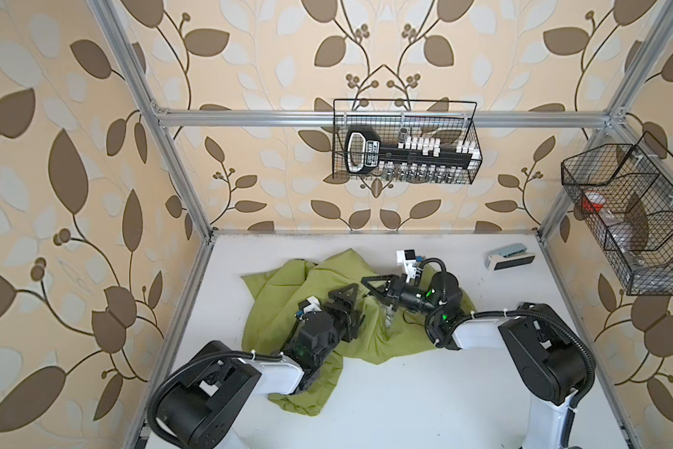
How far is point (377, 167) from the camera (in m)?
0.879
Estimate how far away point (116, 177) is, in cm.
81.9
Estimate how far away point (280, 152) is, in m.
1.023
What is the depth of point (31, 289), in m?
0.605
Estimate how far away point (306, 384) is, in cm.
69.3
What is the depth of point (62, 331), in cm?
67.6
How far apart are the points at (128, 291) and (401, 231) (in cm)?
84.8
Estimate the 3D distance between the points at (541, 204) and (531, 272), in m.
0.235
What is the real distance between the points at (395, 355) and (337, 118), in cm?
63.3
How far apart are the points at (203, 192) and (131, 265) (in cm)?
36.9
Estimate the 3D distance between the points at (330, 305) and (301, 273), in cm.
26.4
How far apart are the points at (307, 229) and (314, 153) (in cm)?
31.2
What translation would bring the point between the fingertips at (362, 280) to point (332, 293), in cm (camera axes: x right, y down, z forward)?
-7.0, 2.9, -4.7
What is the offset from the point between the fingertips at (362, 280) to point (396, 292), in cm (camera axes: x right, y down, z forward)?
7.3, 2.5, -7.4
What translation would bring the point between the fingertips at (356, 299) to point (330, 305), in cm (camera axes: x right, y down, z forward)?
-6.0, 0.6, -9.0
